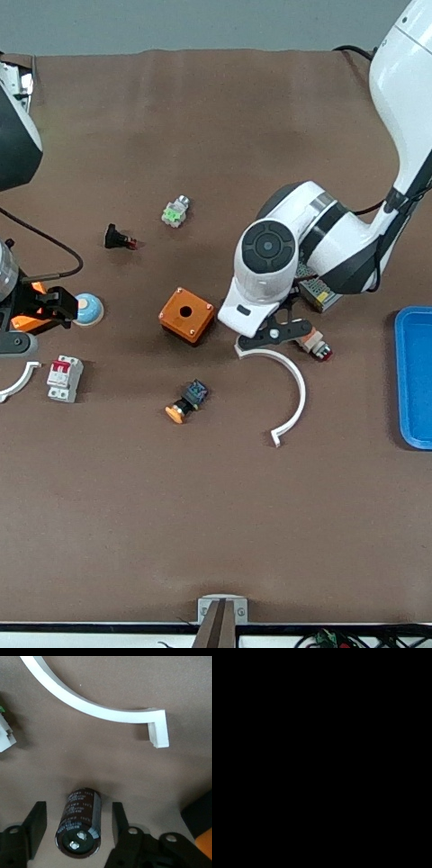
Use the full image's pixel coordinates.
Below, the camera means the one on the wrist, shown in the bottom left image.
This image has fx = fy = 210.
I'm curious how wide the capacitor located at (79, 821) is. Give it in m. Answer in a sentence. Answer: The real-world width of the capacitor located at (79, 821) is close to 0.03 metres.
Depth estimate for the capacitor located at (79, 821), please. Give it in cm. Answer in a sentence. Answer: Seen from the camera, the capacitor located at (79, 821) lies at a depth of 13 centimetres.
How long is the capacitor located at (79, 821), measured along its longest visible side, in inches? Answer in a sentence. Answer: End to end, the capacitor located at (79, 821) spans about 2 inches.
